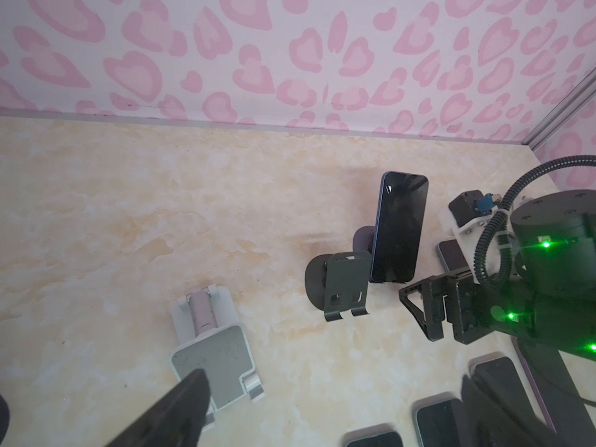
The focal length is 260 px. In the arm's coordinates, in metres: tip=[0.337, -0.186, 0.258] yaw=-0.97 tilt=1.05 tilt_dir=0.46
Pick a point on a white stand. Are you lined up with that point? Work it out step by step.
White stand: pixel (214, 366)
Going straight down, the gripper lands at: (278, 406)
Error right in the picture ≈ -0.069 m
Error up in the picture ≈ 0.030 m
Picture right, in the arm's axes = (cos(yaw), sin(yaw)) = (cos(-0.97), sin(-0.97)) = (0.565, -0.825)
Picture up, in the arm's axes = (-sin(yaw), cos(yaw)) = (0.825, 0.565)
Move = error right × picture right + error up × picture up = -0.069 × (0.565, -0.825) + 0.030 × (0.825, 0.565) = (-0.014, 0.074) m
Goal = tip + move = (0.337, -0.186) + (-0.014, 0.074) = (0.323, -0.112) m
Length of the move = √((-0.014)² + 0.074²) = 0.075 m
Lined up (within 0.02 m)? 0.075 ≥ 0.02, so no
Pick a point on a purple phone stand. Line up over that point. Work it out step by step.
Purple phone stand: pixel (360, 240)
Going straight down, the gripper lands at: (278, 406)
Error right in the picture ≈ 0.106 m
Error up in the picture ≈ 0.217 m
Picture right, in the arm's axes = (cos(yaw), sin(yaw)) = (cos(-0.97), sin(-0.97)) = (0.565, -0.825)
Picture up, in the arm's axes = (-sin(yaw), cos(yaw)) = (0.825, 0.565)
Move = error right × picture right + error up × picture up = 0.106 × (0.565, -0.825) + 0.217 × (0.825, 0.565) = (0.239, 0.035) m
Goal = tip + move = (0.337, -0.186) + (0.239, 0.035) = (0.576, -0.151) m
Length of the move = √(0.239² + 0.035²) = 0.242 m
Lined up before the move (within 0.02 m)? 0.242 ≥ 0.02, so no
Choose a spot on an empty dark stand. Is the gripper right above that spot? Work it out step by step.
Empty dark stand: pixel (344, 284)
Going straight down, the gripper lands at: (278, 406)
Error right in the picture ≈ 0.062 m
Error up in the picture ≈ 0.121 m
Picture right, in the arm's axes = (cos(yaw), sin(yaw)) = (cos(-0.97), sin(-0.97)) = (0.565, -0.825)
Picture up, in the arm's axes = (-sin(yaw), cos(yaw)) = (0.825, 0.565)
Move = error right × picture right + error up × picture up = 0.062 × (0.565, -0.825) + 0.121 × (0.825, 0.565) = (0.135, 0.017) m
Goal = tip + move = (0.337, -0.186) + (0.135, 0.017) = (0.472, -0.169) m
Length of the move = √(0.135² + 0.017²) = 0.136 m
Lined up (within 0.02 m)? 0.136 ≥ 0.02, so no
